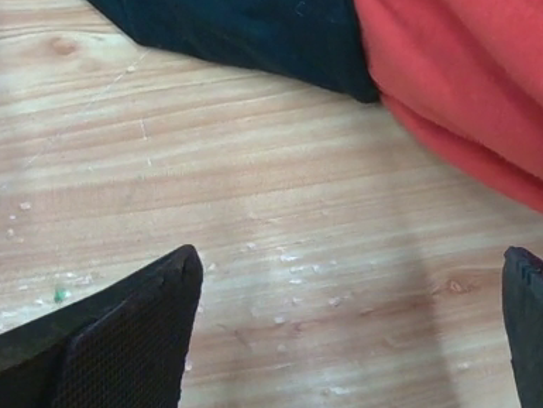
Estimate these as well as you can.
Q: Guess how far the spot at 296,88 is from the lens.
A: 22.2 centimetres or so.
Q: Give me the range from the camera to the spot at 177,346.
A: Looks like 13.6 centimetres.
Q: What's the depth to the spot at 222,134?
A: 21.4 centimetres or so.
